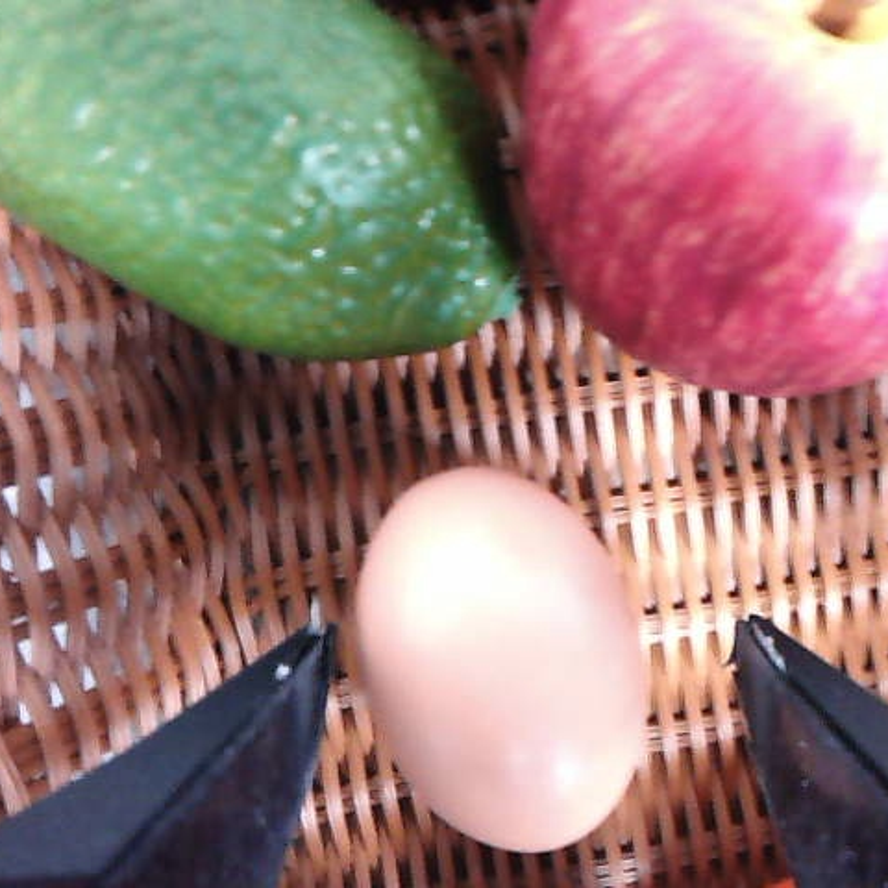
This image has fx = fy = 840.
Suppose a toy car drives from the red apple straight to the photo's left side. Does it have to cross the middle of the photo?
yes
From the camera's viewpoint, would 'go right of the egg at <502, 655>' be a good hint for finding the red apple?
yes
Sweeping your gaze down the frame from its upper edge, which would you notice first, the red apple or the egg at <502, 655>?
the red apple
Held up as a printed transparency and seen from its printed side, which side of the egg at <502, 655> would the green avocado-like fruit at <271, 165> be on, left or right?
left
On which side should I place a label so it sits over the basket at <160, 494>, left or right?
left
